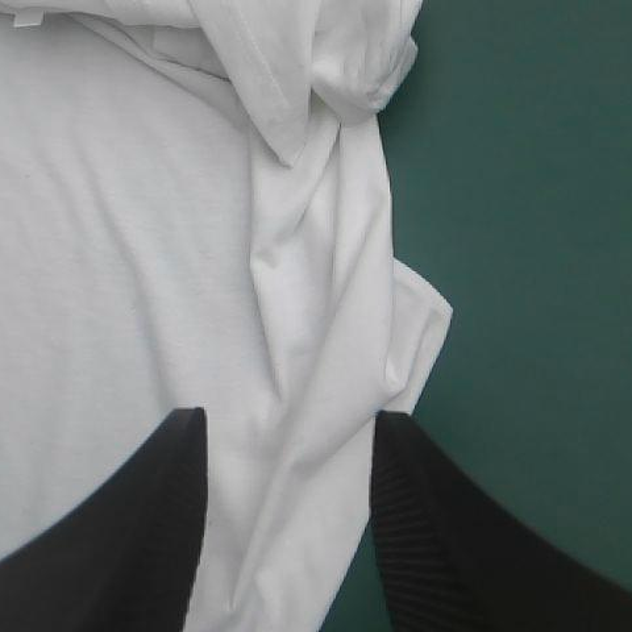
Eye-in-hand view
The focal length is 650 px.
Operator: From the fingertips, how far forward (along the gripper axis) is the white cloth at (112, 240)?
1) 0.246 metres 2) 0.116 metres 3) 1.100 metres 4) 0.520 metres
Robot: 1)
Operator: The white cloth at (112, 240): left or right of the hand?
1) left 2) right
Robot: 1)
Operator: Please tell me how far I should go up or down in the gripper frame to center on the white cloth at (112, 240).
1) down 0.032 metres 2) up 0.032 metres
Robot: 1)
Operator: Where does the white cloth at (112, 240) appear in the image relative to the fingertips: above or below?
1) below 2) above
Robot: 2)
